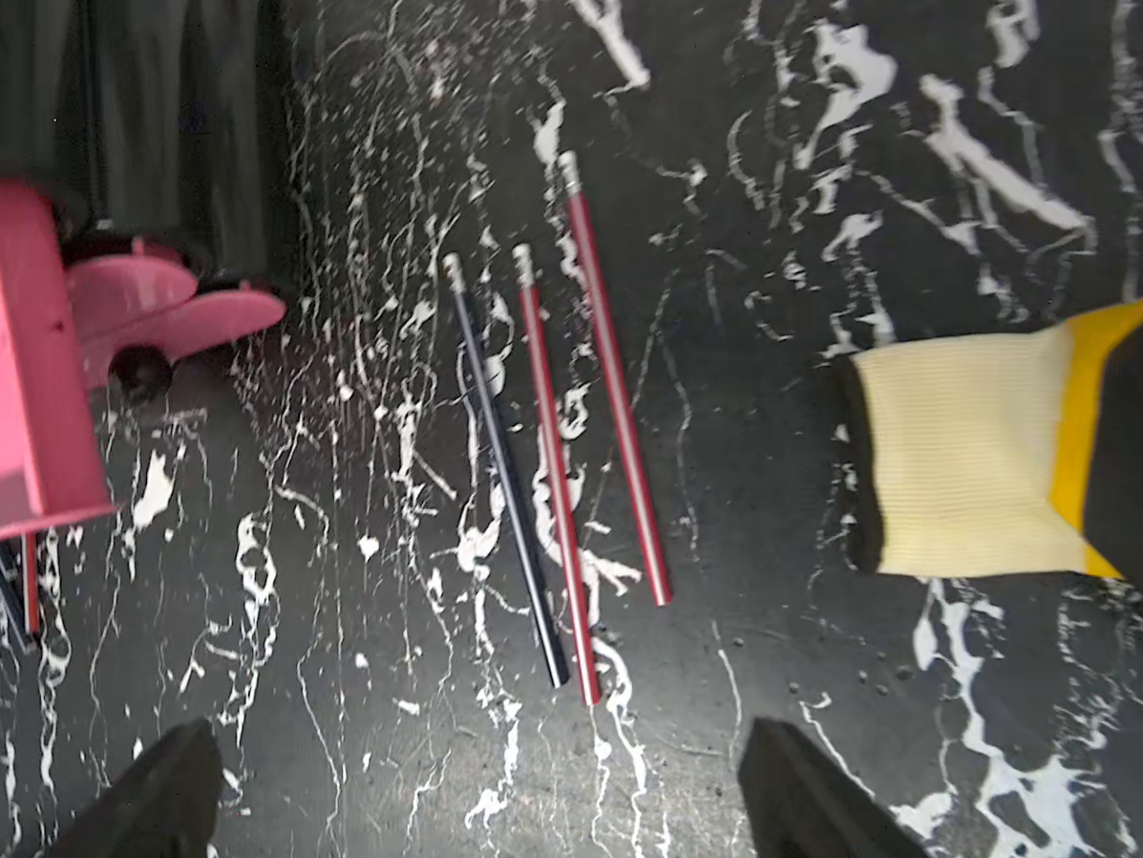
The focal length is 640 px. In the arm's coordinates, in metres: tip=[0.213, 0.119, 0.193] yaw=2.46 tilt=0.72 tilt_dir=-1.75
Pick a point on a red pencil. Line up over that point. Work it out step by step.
Red pencil: pixel (525, 266)
Going straight down, the gripper lands at: (658, 593)
Offset right in the picture ≈ -0.056 m
Offset up in the picture ≈ 0.134 m
Picture right, in the arm's axes = (cos(yaw), sin(yaw)) = (cos(2.46), sin(2.46)) = (-0.777, 0.630)
Picture up, in the arm's axes = (-sin(yaw), cos(yaw)) = (-0.630, -0.777)
Move = offset right × picture right + offset up × picture up = -0.056 × (-0.777, 0.630) + 0.134 × (-0.630, -0.777) = (-0.041, -0.139) m
Goal = tip + move = (0.213, 0.119) + (-0.041, -0.139) = (0.172, -0.020) m
Length of the move = √((-0.041)² + (-0.139)²) = 0.145 m
Lined up already (within 0.02 m)? 0.145 ≥ 0.02, so no
